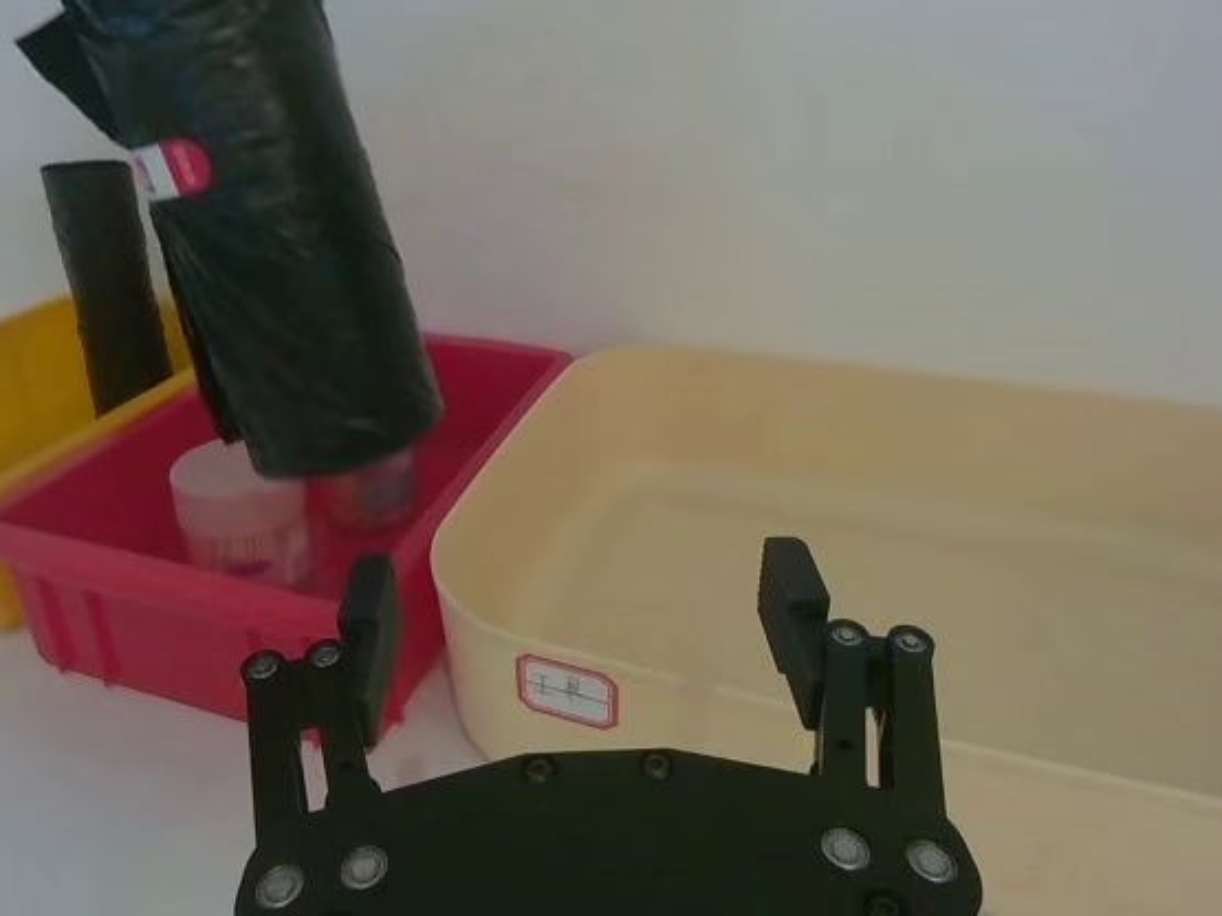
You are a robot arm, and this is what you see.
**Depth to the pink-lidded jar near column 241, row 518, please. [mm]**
Around 326 mm

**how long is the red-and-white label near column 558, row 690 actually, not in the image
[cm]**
Around 3.1 cm

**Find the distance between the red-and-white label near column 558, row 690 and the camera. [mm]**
Around 259 mm

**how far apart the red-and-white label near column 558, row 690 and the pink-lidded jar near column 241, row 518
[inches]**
Around 5.6 in

